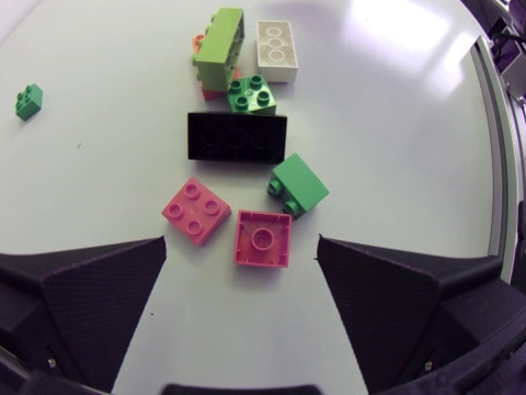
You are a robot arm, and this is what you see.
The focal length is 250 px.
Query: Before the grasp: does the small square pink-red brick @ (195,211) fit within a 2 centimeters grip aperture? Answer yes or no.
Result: No.
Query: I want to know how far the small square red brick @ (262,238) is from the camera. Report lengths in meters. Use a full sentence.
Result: The distance between the lens and the small square red brick @ (262,238) is 0.144 meters.
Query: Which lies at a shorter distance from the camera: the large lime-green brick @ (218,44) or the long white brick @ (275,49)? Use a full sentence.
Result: Looking at the large lime-green brick @ (218,44) and the long white brick @ (275,49), the camera sits closer to the large lime-green brick.
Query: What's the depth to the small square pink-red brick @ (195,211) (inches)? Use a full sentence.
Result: From where the picture was taken, the small square pink-red brick @ (195,211) is about 5.9 inches away.
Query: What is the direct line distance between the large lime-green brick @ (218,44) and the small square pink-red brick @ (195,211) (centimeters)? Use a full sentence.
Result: The 3D distance between the large lime-green brick @ (218,44) and the small square pink-red brick @ (195,211) comes to 10.8 centimeters.
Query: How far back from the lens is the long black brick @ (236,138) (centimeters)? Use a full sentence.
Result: The camera is separated from the long black brick @ (236,138) by 15.9 centimeters.
